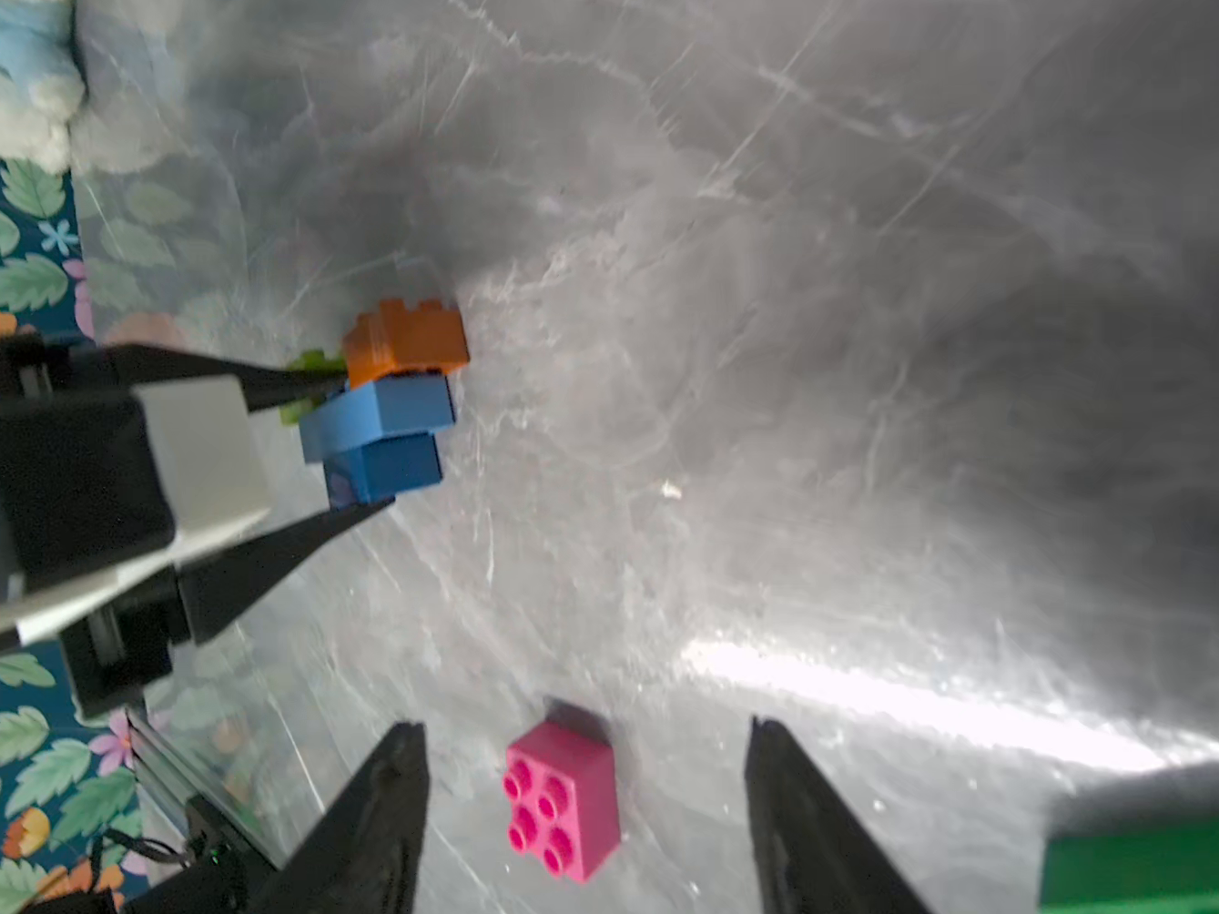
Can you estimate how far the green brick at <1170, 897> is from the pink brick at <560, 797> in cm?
13.8 centimetres

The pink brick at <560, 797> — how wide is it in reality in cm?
3.5 centimetres

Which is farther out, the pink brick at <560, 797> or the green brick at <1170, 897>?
the pink brick

